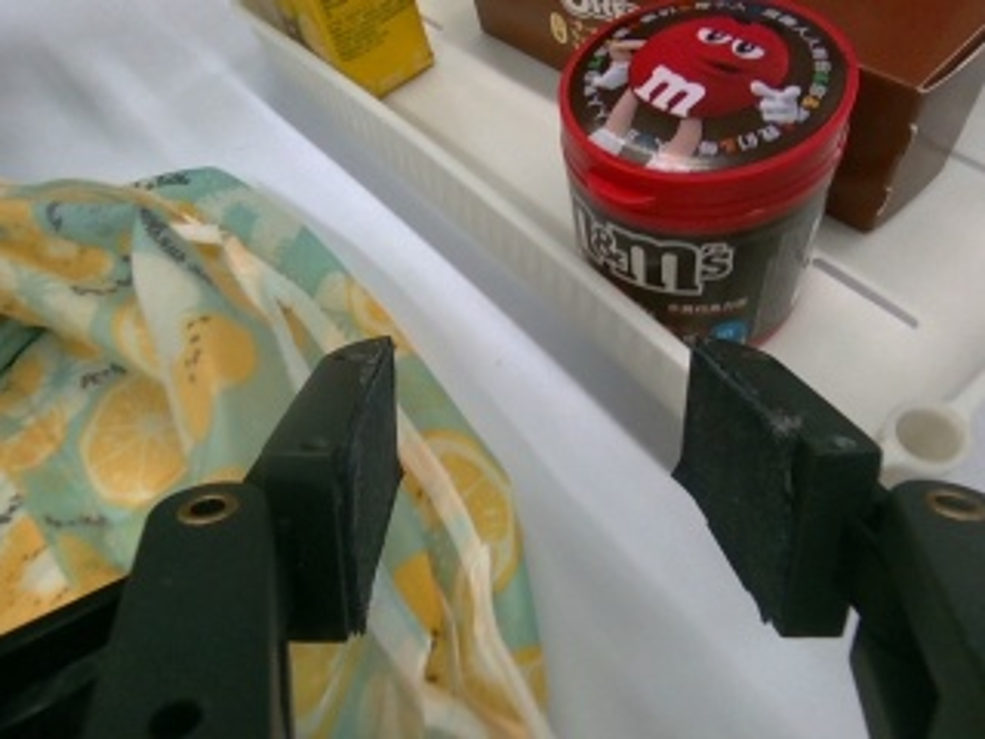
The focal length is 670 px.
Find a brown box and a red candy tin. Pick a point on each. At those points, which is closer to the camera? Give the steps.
Brown box: pixel (928, 41), depth ≈ 16.8 cm
Red candy tin: pixel (709, 84), depth ≈ 14.4 cm
Compare the depths: 14.4 < 16.8
Closer: red candy tin
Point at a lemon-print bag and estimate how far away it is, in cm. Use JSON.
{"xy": [100, 324], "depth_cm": 16.8}
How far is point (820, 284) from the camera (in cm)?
20.1
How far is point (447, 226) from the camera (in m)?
0.243
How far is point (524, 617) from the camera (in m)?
0.148
